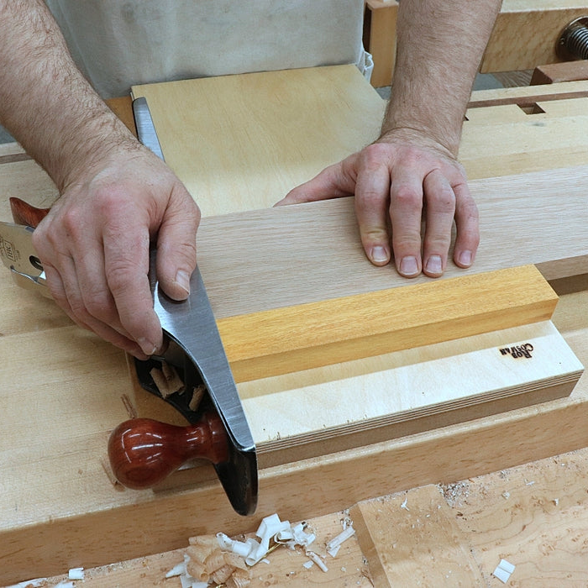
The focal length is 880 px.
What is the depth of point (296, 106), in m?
0.863
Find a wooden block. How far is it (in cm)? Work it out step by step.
Position in the image: (381, 321)
Endpoints: (225, 349), (550, 291)
Size in pixels = sqrt((550 - 225)^2 + (349 - 291)^2) = 330 px
Actual size: about 22.3 cm
Distance from the camera = focal length * actual size / size in pixels = 880 * 22.3 / 330 = 59.5 cm
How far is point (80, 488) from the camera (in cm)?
56.8
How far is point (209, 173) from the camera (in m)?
0.761
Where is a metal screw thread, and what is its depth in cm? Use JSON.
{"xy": [587, 44], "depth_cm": 102.8}
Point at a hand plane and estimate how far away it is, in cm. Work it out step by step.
Position in the image: (181, 354)
Endpoints: (16, 199), (248, 511)
Size in pixels = sqrt((248 - 16)^2 + (511 - 199)^2) = 389 px
Actual size: about 23.7 cm
Distance from the camera = focal length * actual size / size in pixels = 880 * 23.7 / 389 = 53.6 cm
